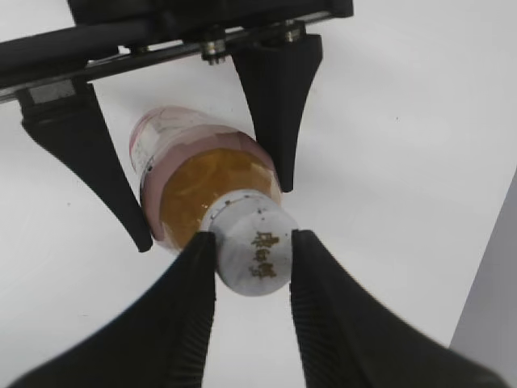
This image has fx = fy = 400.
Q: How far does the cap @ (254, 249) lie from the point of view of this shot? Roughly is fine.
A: 120 mm
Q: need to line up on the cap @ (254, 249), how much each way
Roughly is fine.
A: 1 mm to the left, then 4 mm up
